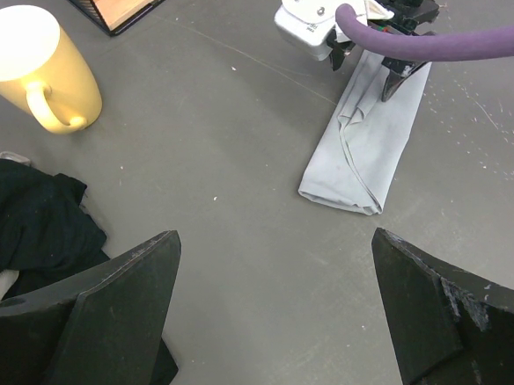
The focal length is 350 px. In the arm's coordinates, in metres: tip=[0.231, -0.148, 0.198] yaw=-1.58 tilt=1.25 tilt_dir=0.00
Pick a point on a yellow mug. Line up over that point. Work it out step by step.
Yellow mug: at (35, 67)
Going straight down, the gripper lands at: (280, 289)
Error right in the picture ≈ -0.201 m
Error up in the picture ≈ 0.164 m
Picture right, in the arm's axes = (cos(yaw), sin(yaw)) = (cos(-1.58), sin(-1.58)) = (-0.009, -1.000)
Picture up, in the arm's axes = (-sin(yaw), cos(yaw)) = (1.000, -0.009)
Move = error right · picture right + error up · picture up = -0.201 · (-0.009, -1.000) + 0.164 · (1.000, -0.009) = (0.166, 0.200) m
New position = tip + move = (0.231, -0.148) + (0.166, 0.200) = (0.397, 0.052) m
Distance to move = √(0.166² + 0.200²) = 0.260 m
Already lined up (within 0.02 m)? 0.260 ≥ 0.02, so no
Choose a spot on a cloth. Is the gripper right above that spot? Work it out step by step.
Cloth: at (352, 165)
Going straight down, the gripper lands at: (280, 289)
Error right in the picture ≈ 0.074 m
Error up in the picture ≈ 0.122 m
Picture right, in the arm's axes = (cos(yaw), sin(yaw)) = (cos(-1.58), sin(-1.58)) = (-0.009, -1.000)
Picture up, in the arm's axes = (-sin(yaw), cos(yaw)) = (1.000, -0.009)
Move = error right · picture right + error up · picture up = 0.074 · (-0.009, -1.000) + 0.122 · (1.000, -0.009) = (0.121, -0.075) m
New position = tip + move = (0.231, -0.148) + (0.121, -0.075) = (0.352, -0.223) m
Distance to move = √(0.121² + (-0.075)²) = 0.142 m
Lined up (within 0.02 m)? 0.142 ≥ 0.02, so no
